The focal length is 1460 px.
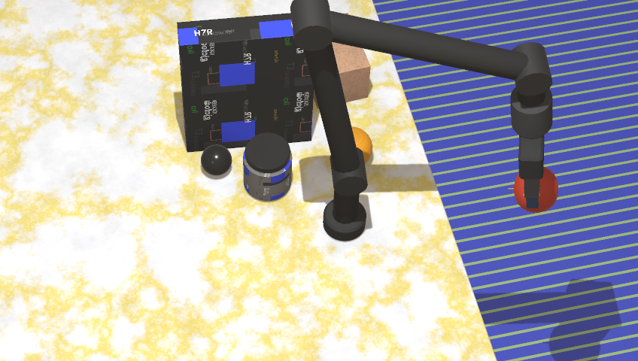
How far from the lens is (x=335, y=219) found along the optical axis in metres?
2.587

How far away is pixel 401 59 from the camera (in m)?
3.797

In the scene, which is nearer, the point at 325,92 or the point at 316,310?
the point at 325,92

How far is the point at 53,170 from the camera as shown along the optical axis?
2670 mm

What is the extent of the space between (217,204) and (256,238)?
10.1cm

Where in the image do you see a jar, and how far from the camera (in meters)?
[267,167], 2.565 meters

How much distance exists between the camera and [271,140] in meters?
2.599

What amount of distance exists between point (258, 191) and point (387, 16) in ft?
4.496

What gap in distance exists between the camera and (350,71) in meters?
2.705

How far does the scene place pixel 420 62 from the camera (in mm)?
3792

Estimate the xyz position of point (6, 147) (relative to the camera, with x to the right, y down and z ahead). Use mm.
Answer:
(-577, -62, 2696)

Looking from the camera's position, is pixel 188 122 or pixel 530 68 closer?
pixel 530 68

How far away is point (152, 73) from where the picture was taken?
2806mm

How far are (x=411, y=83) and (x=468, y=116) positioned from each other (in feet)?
0.573

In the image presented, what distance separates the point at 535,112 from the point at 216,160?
0.605 m

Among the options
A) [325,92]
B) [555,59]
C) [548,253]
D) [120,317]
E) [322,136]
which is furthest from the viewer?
[555,59]

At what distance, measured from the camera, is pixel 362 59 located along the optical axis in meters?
2.720

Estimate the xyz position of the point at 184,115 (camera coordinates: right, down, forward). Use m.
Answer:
(-0.240, -0.116, 2.609)
